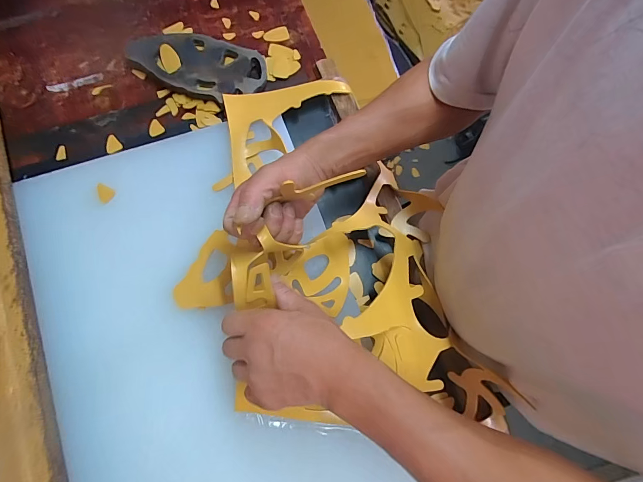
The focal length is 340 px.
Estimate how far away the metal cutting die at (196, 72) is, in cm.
58.1
